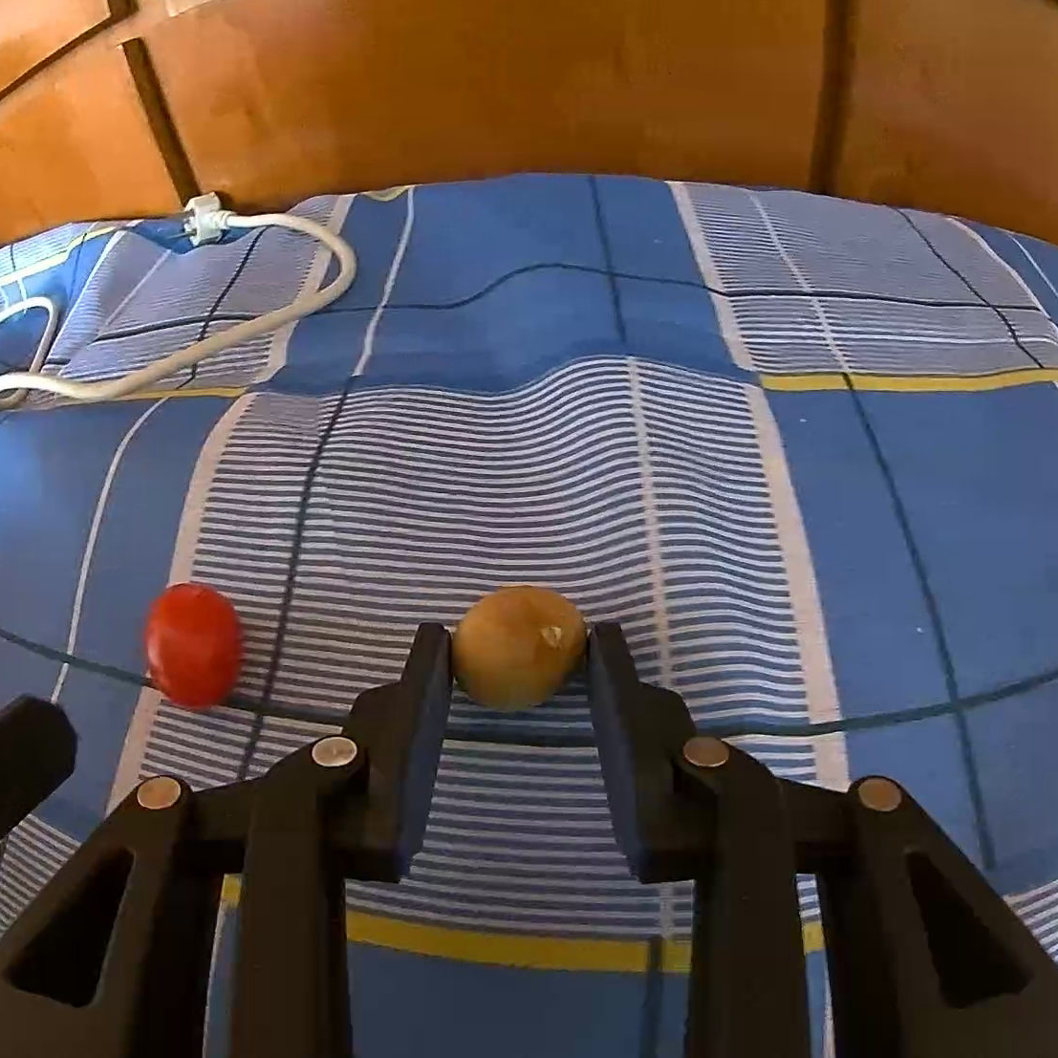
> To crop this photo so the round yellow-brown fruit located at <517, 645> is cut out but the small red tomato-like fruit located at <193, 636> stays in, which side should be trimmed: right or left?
Right.
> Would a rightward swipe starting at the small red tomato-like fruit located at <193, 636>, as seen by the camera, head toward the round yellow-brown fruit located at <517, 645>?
Yes.
